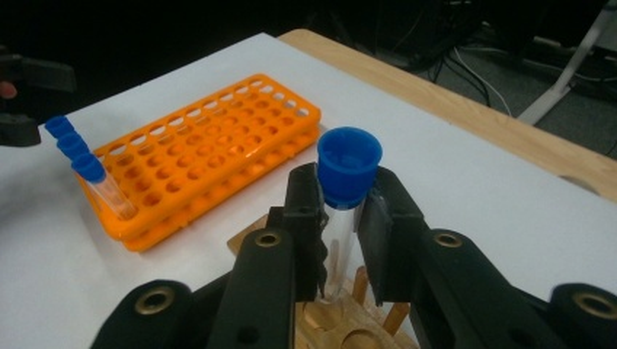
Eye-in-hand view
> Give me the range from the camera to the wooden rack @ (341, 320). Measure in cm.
About 17.3 cm.
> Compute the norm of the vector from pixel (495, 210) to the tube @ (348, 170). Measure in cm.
31.1 cm
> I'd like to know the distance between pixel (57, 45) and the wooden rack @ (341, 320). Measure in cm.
That's roughly 112.6 cm.
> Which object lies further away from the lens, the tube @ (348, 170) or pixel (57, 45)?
Looks like pixel (57, 45).
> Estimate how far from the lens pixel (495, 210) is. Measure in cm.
It's about 31.9 cm away.
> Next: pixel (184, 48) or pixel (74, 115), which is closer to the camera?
Pixel (74, 115) is closer.
